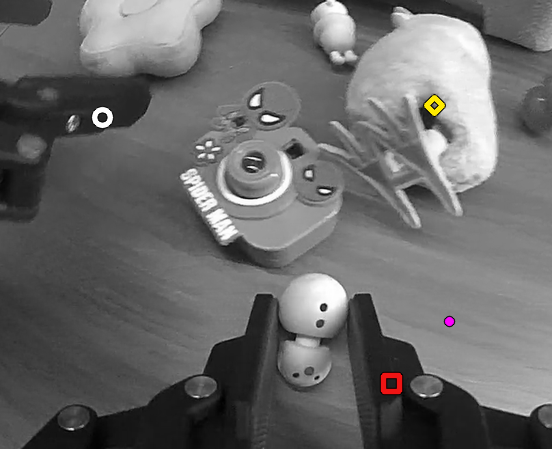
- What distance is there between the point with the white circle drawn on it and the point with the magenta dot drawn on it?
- roughly 13.0 cm
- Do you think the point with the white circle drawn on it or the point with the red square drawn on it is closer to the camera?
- Pretty sure it's the point with the red square drawn on it.
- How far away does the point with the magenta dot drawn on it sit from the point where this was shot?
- It's about 13.1 cm away.
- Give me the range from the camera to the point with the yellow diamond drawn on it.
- The depth is 11.8 cm.
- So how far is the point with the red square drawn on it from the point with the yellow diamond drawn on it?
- That's roughly 8.3 cm.
